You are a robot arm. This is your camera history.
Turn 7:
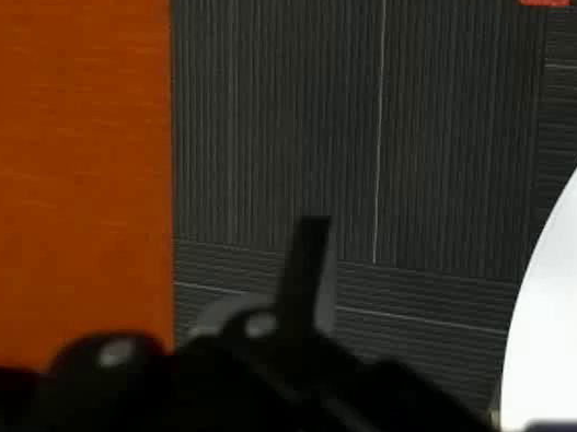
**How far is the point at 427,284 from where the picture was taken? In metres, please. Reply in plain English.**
The camera sees the point at 427,284 at a depth of 1.28 m.

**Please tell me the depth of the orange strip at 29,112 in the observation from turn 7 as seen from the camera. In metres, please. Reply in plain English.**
The orange strip at 29,112 in the observation from turn 7 is at a depth of 1.51 m.

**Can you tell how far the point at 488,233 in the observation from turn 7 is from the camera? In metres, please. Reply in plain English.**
Seen from the camera, the point at 488,233 in the observation from turn 7 lies at a depth of 1.22 m.

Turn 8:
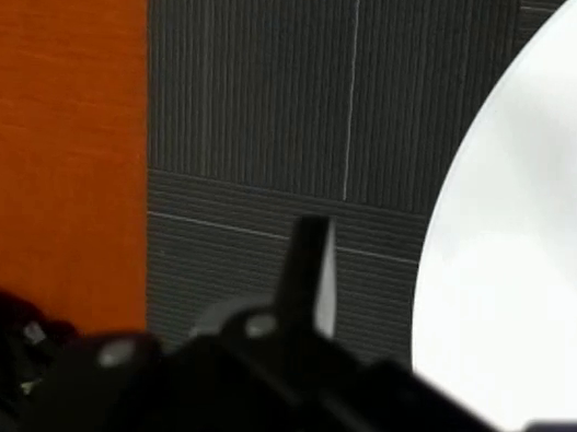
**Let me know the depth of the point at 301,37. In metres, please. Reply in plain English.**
The depth of the point at 301,37 is 1.26 m.

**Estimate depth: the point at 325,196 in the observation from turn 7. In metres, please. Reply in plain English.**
The camera is separated from the point at 325,196 in the observation from turn 7 by 1.32 m.

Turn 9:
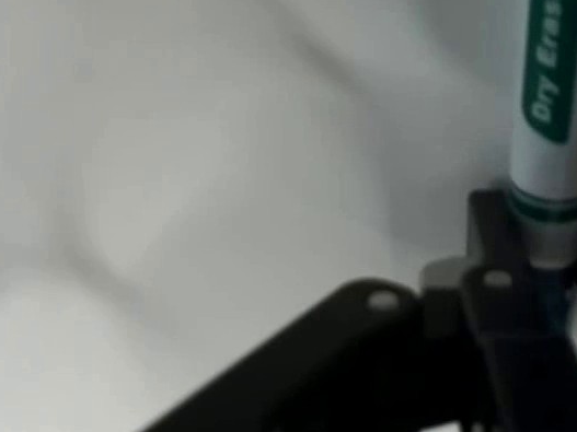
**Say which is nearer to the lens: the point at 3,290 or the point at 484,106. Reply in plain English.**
Looking at the point at 3,290 and the point at 484,106, what sits nearer the lens is the point at 484,106.

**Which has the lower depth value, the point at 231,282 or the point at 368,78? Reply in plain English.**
Between the point at 231,282 and the point at 368,78, the one closer to the camera is the point at 368,78.

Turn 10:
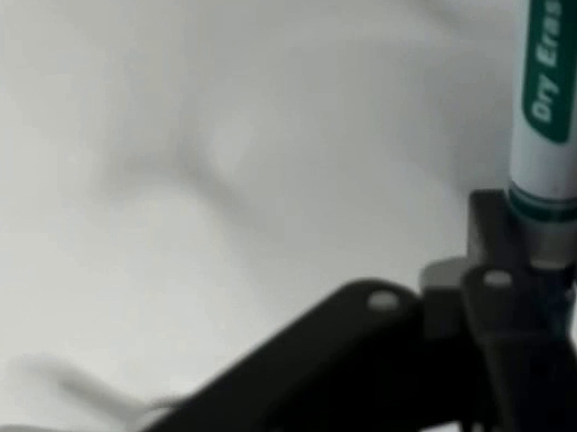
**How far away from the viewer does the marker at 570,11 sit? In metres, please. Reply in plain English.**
From the viewpoint of this photo, the marker at 570,11 is 0.11 m away.

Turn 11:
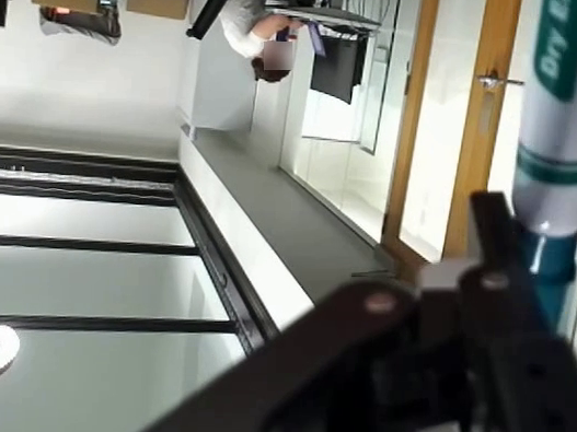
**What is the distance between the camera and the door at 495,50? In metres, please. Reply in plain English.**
The door at 495,50 appears at a camera distance of 3.93 m.

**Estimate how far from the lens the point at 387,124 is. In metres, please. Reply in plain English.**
As far as I can tell, the point at 387,124 is 6.03 m from the camera.

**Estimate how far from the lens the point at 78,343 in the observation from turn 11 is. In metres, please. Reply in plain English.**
The range from the camera to the point at 78,343 in the observation from turn 11 is 6.48 m.

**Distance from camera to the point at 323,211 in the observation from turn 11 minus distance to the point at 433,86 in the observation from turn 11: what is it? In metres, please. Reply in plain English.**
From the viewpoint, the point at 323,211 in the observation from turn 11 is farther than the point at 433,86 in the observation from turn 11 by approximately 2.05 m.

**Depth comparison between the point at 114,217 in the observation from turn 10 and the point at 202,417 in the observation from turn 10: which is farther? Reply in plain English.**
In terms of distance to the camera, between the point at 114,217 in the observation from turn 10 and the point at 202,417 in the observation from turn 10 the larger belongs to the point at 114,217 in the observation from turn 10.

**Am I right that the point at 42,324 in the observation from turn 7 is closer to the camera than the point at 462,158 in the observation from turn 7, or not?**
no

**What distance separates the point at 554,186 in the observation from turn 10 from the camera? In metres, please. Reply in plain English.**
The distance from the camera to the point at 554,186 in the observation from turn 10 is 0.14 m.

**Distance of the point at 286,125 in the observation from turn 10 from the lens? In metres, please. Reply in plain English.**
From where the picture was taken, the point at 286,125 in the observation from turn 10 is about 0.19 m away.

